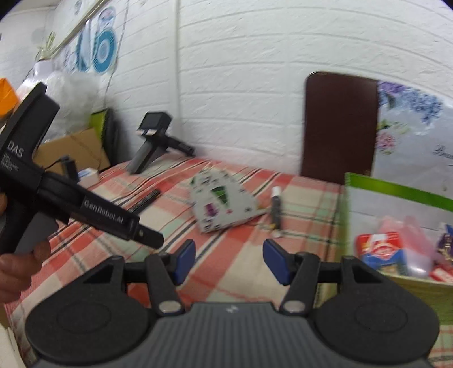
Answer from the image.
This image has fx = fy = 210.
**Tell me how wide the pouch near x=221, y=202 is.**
0.089 meters.

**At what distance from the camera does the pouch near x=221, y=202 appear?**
0.307 meters.

